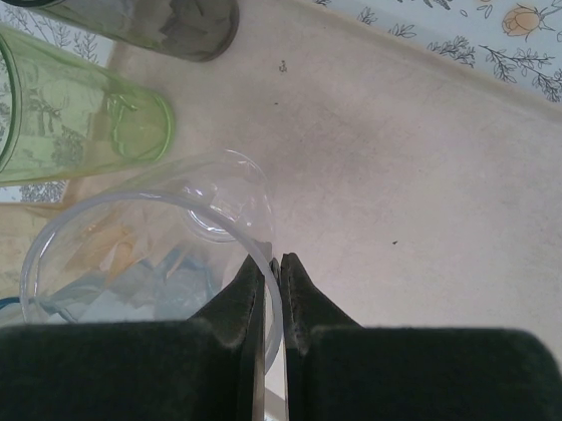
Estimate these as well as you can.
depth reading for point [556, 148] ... 9.0 in
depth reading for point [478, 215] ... 9.6 in
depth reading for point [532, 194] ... 9.2 in
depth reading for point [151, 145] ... 11.1 in
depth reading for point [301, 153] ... 10.8 in
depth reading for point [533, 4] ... 8.9 in
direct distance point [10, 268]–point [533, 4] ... 13.2 in
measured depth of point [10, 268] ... 8.7 in
